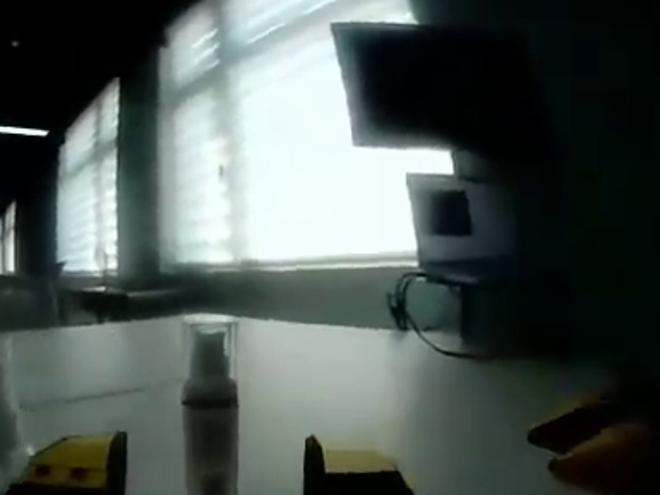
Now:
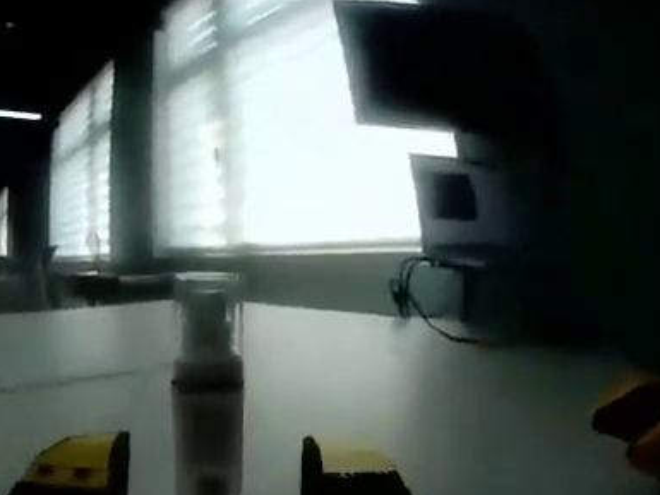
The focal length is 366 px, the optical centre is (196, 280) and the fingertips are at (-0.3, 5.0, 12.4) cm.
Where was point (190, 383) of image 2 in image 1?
[197, 402]
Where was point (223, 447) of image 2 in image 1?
[224, 452]
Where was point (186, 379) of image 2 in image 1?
[194, 399]
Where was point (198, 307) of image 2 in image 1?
[206, 346]
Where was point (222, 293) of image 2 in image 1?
[221, 332]
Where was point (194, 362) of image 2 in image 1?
[200, 386]
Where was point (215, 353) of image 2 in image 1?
[216, 380]
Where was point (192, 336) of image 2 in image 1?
[199, 366]
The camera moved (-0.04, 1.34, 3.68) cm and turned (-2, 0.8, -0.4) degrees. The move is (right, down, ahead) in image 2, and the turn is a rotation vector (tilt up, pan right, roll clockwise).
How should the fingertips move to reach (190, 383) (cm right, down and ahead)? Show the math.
Same point in image 1: (197, 402)
Lens distortion: small
Without the rotation = (197, 402) rotated by (2, -0.8, 0.4) degrees = (191, 388)
Shift in y = 388 - 383 = 5 px, too small to triangulate
Depth by eye ≈ 13.4 cm
Right of the camera = (x - centre x) × depth / focal length = (190 - 196) × 13.4 / 366 = -0.2 cm
Down from the camera = (y - centre y) × depth / focal length = (383 - 280) × 13.4 / 366 = 3.8 cm
From the fingertips = (right, down, depth) - fingertips = (-0.2, 3.8, 13.4) - (-0.3, 5.0, 12.4) = (0.1, -1.2, 1.0) cm
Between the fingers? maybe
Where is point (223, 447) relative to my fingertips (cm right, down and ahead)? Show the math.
Same point in image 1: (224, 452)
Lens distortion: too large to triangulate
Depth by eye ≈ 13.4 cm
Right of the camera ≈ 1.1 cm
Down from the camera ≈ 6.6 cm
From the fingertips = (right, down, depth) - fingertips = (1.1, 6.6, 13.4) - (-0.3, 5.0, 12.4) = (1.4, 1.6, 1.0) cm
Between the fingers? maybe
